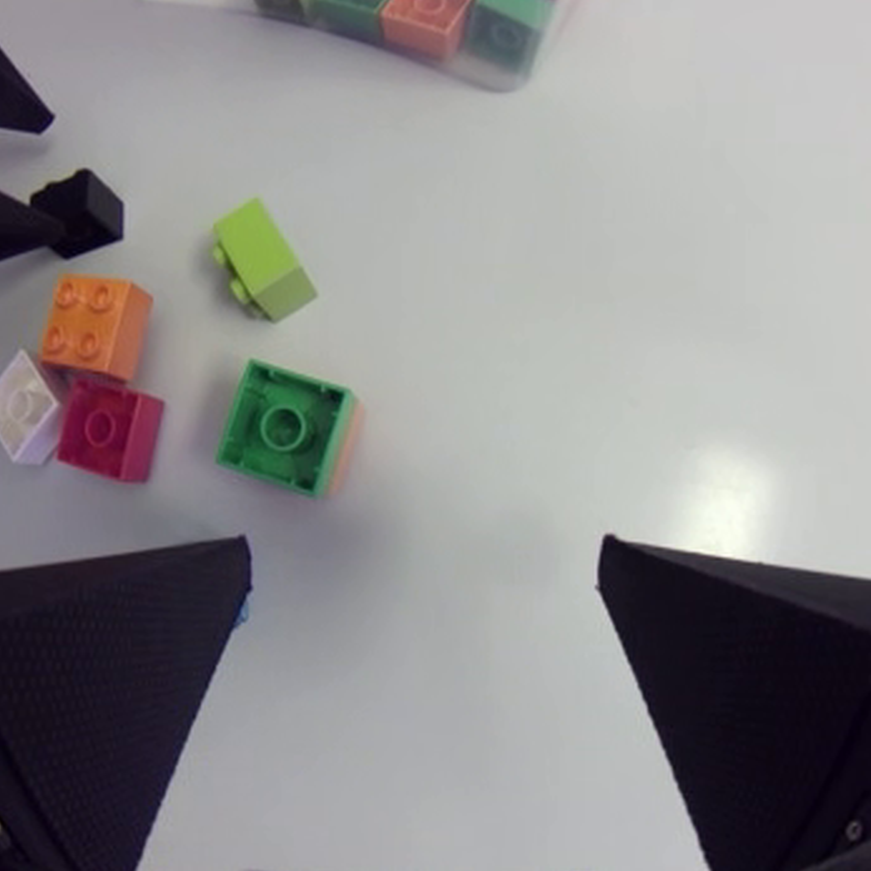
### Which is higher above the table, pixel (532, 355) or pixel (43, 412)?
pixel (43, 412)

